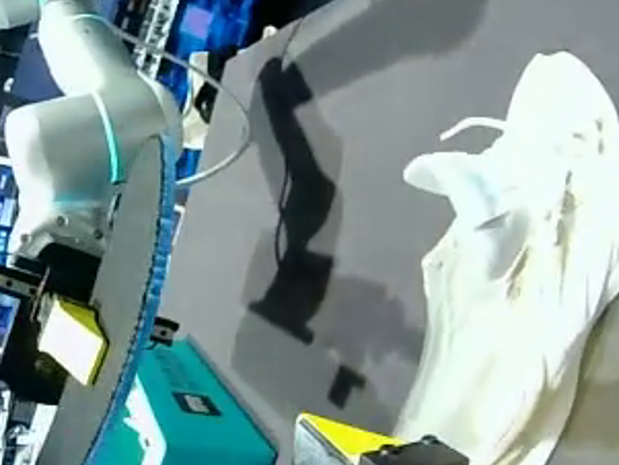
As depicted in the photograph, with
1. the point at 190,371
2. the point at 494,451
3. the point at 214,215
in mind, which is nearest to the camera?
the point at 494,451

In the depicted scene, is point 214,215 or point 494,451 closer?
point 494,451

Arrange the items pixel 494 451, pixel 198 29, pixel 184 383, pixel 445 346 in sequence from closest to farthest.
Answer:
pixel 494 451 < pixel 445 346 < pixel 184 383 < pixel 198 29

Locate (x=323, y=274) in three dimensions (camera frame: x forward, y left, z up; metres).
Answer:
(0.502, -0.017, -0.047)

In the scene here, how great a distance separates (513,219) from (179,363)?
22.06 inches

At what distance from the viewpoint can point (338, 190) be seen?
0.525 metres

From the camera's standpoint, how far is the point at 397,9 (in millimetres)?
493

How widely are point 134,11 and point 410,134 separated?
2.598m

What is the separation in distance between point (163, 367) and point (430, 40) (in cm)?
55.4

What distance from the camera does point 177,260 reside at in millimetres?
932

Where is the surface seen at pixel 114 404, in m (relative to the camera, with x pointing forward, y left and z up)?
(0.123, 0.061, -0.057)

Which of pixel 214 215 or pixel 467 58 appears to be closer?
pixel 467 58

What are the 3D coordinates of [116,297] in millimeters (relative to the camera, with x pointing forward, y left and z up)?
(157, 75, -25)

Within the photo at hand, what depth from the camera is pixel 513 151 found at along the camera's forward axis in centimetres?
25.4

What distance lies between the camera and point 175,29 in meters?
2.349

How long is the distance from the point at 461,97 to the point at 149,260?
35.5cm

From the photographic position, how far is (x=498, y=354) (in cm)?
21.2

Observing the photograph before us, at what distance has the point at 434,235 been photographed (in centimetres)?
38.5

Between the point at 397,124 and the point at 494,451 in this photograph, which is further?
the point at 397,124

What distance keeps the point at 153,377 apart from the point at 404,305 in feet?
1.141

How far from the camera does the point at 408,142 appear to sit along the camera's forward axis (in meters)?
0.442

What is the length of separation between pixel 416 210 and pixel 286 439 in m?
0.280

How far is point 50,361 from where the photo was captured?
23.4 centimetres
